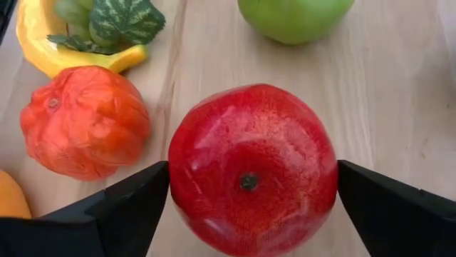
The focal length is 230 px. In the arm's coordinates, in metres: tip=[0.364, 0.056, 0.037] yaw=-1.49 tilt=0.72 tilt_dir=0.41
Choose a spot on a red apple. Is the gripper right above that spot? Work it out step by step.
Red apple: pixel (252, 169)
Spot straight below the gripper: (251, 169)
Gap right in the picture ~ 0.006 m
Gap up in the picture ~ -0.003 m
Picture right, in the arm's axes = (cos(yaw), sin(yaw)) = (cos(-1.49), sin(-1.49)) = (0.081, -0.997)
Picture up, in the arm's axes = (-sin(yaw), cos(yaw)) = (0.997, 0.081)
Move = gap right * picture right + gap up * picture up = 0.006 * (0.081, -0.997) + (-0.003) * (0.997, 0.081) = (-0.003, -0.006) m
New position = tip + move = (0.364, 0.056) + (-0.003, -0.006) = (0.361, 0.050) m
Distance to move = sqrt((-0.003)**2 + (-0.006)**2) = 0.007 m
Lined up (within 0.02 m)? 0.007 < 0.02, so yes
